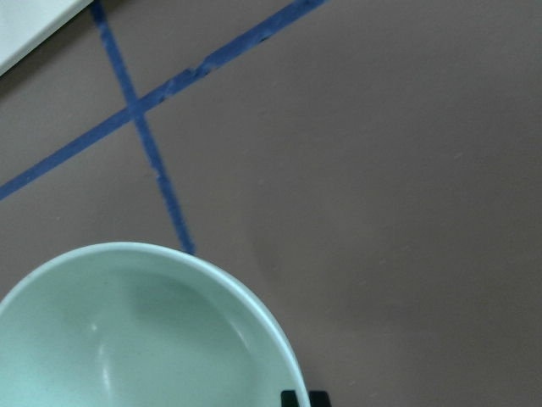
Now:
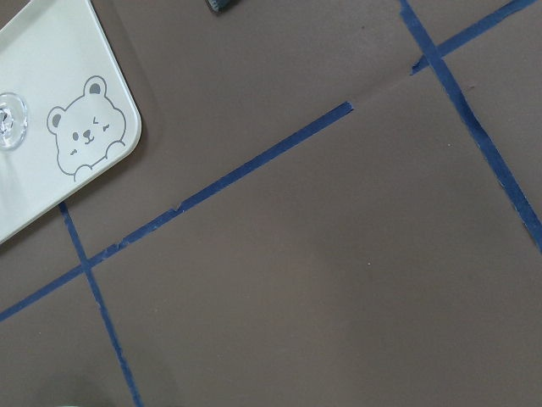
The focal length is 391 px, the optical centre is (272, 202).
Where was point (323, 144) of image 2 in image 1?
out of view
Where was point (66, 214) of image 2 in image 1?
[104, 23]
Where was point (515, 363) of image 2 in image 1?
out of view
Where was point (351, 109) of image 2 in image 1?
out of view
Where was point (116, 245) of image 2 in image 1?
[191, 71]
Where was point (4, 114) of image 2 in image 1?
out of view
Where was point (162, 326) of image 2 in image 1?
[269, 210]
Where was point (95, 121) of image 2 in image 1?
out of view
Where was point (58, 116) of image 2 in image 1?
out of view
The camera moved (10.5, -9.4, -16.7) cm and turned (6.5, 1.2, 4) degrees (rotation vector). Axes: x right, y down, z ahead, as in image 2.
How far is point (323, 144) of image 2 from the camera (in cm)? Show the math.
Same point in image 1: out of view, so can't triangulate
Estimated depth ≈ 33.7 cm
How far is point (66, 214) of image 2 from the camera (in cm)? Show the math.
Same point in image 1: (104, 23)
Lens distortion: small
Corrected for the turn = (104, 23) rotated by (-6.5, -1.2, -4) degrees = (91, 85)
Disparity in y = 85 − 214 = -129 px
Pixels from centre = 85 − 202 = -117 px
Depth = (focal length × move down − pixels from centre × move ahead) ÷ disparity = (391 × (-9.4) − (-117) × (-16.7)) ÷ (-129) = (-3675.4 − 1953.9) ÷ (-129) = -5629.3 ÷ (-129) = 43.6 cm
